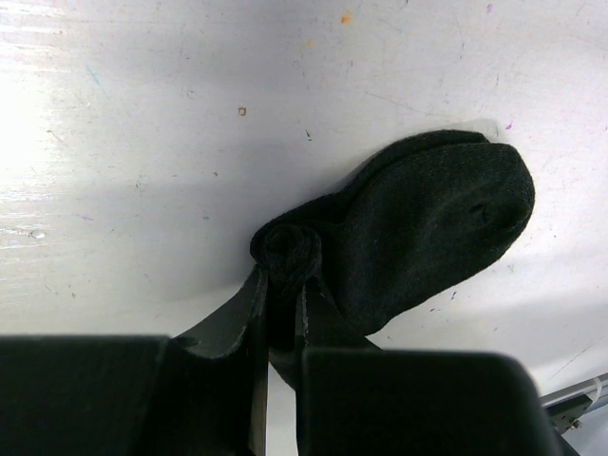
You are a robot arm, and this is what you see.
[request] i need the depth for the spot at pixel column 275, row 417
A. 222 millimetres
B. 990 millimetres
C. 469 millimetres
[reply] A. 222 millimetres
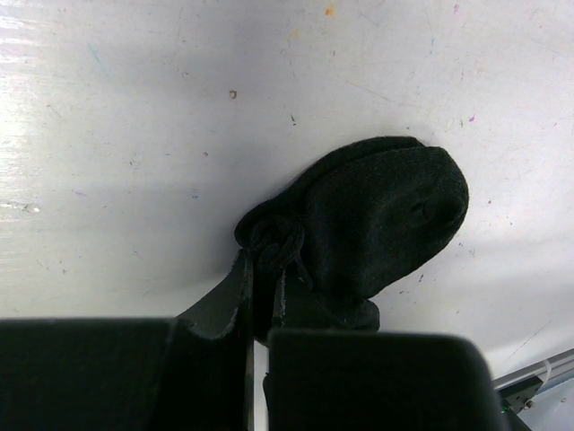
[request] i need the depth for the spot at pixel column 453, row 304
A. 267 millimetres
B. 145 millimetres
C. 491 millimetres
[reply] A. 267 millimetres
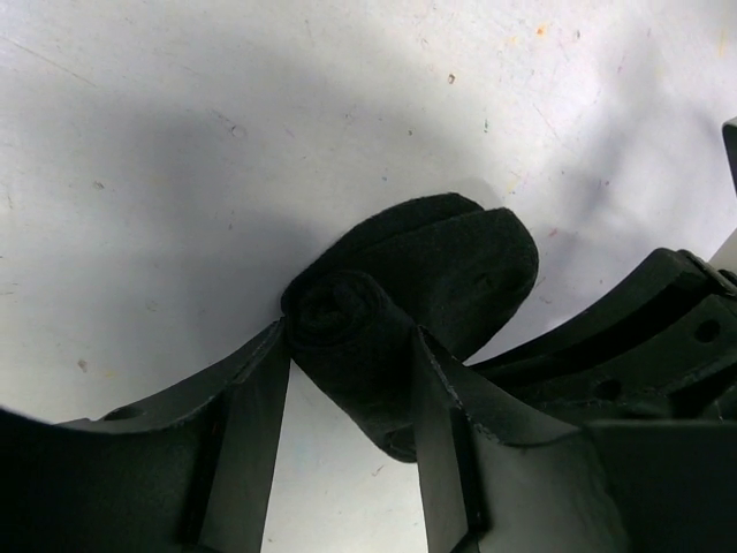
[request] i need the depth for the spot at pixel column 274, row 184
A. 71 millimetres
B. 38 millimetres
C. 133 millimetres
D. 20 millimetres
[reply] C. 133 millimetres
